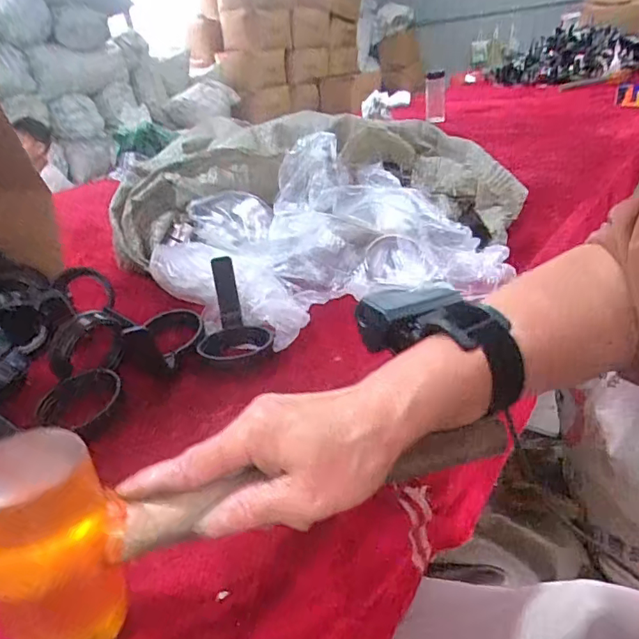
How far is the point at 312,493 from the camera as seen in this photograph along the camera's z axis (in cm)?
23.1

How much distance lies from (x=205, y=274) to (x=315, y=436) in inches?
14.42

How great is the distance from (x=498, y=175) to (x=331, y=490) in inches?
23.34

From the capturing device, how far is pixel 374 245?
62.8 centimetres

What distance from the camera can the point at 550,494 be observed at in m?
0.834

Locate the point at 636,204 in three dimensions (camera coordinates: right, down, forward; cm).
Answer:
(17.9, -6.5, 28.6)

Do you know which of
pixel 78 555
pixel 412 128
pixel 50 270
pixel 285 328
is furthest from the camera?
pixel 412 128

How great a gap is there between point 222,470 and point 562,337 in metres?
0.192

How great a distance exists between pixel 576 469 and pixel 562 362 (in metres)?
0.624

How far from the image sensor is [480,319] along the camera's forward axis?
0.277 meters

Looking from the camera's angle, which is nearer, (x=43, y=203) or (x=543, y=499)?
(x=43, y=203)

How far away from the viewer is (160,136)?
1.595 meters

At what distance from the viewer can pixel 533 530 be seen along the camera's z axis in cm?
84.4

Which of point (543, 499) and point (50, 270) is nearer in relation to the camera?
point (50, 270)

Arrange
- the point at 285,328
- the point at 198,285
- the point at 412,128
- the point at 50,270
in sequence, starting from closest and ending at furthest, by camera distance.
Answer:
the point at 285,328 → the point at 198,285 → the point at 50,270 → the point at 412,128

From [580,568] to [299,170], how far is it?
77.2cm

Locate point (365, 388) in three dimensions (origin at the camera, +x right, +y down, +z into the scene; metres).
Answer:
(0.024, 0.036, 0.263)

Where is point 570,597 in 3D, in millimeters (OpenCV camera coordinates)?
(190, 210, 384)

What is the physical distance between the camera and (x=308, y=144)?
0.690 meters

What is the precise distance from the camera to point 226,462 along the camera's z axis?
24.7 centimetres

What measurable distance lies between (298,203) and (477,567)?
2.078 ft

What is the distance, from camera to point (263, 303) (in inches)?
21.30

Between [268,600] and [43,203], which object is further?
[43,203]
